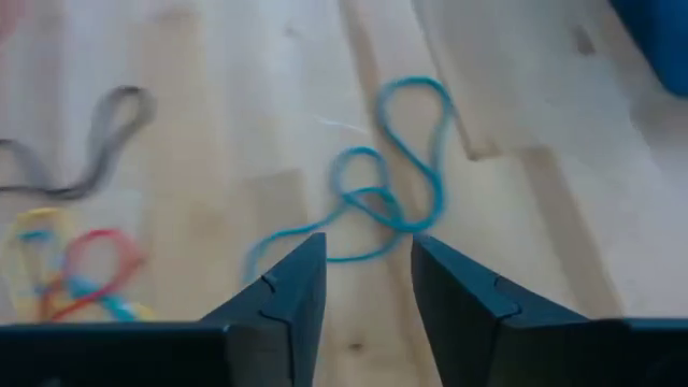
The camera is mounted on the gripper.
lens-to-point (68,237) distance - 18.9 centimetres
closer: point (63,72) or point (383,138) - point (383,138)
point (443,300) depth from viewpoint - 8.2 centimetres
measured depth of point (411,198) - 18.0 centimetres
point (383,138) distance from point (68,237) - 18.0 centimetres
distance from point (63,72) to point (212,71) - 9.8 centimetres
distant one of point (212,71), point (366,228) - point (212,71)
